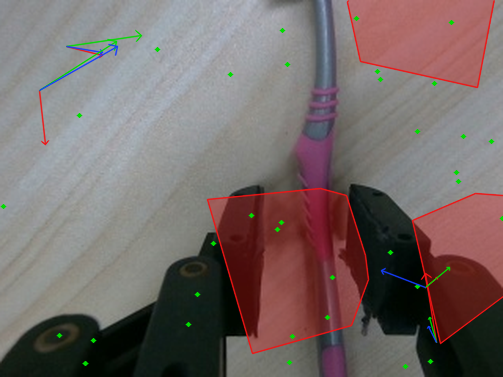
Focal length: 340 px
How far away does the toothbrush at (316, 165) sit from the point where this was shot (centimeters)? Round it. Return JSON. {"value_cm": 10}
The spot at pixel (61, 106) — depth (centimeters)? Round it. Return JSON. {"value_cm": 11}
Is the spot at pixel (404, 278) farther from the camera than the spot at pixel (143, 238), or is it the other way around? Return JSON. {"value": "spot at pixel (143, 238)"}
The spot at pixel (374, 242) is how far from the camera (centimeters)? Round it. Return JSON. {"value_cm": 7}
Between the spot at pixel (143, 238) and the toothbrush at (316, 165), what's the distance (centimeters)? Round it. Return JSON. {"value_cm": 6}
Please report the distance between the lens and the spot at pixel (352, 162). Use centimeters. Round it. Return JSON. {"value_cm": 11}
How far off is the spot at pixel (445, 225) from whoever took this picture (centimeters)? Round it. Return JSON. {"value_cm": 11}
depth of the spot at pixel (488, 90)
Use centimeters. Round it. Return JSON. {"value_cm": 10}
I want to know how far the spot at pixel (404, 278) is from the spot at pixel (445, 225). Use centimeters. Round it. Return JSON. {"value_cm": 5}
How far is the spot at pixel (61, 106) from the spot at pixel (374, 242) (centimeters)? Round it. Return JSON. {"value_cm": 10}
